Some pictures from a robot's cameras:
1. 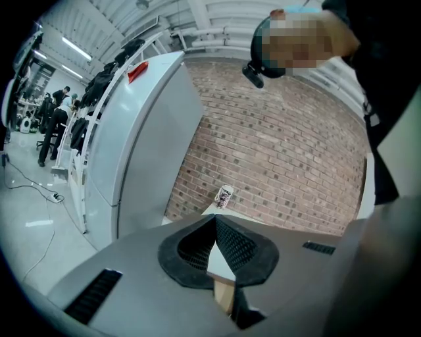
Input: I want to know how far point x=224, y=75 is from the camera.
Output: 91.4cm
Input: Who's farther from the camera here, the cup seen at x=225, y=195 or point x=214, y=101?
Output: Point x=214, y=101
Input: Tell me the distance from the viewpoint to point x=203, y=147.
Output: 88.4cm
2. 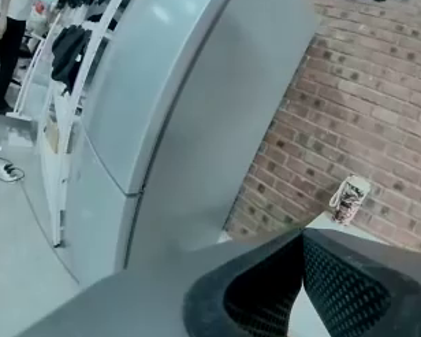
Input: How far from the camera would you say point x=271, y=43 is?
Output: 57.7cm
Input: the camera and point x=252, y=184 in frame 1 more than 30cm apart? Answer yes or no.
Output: Yes
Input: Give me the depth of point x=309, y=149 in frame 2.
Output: 79.2cm
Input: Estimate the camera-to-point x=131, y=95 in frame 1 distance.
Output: 34.3cm
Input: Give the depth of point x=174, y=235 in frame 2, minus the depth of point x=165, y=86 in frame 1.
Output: 40.7cm
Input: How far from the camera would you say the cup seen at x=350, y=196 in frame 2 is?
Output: 58.8cm
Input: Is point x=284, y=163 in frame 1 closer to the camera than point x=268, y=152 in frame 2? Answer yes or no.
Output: Yes
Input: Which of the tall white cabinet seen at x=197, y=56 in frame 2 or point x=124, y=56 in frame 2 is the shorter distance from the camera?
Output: The tall white cabinet seen at x=197, y=56 in frame 2
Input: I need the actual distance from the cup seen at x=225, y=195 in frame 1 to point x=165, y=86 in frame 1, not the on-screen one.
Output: 74.7cm
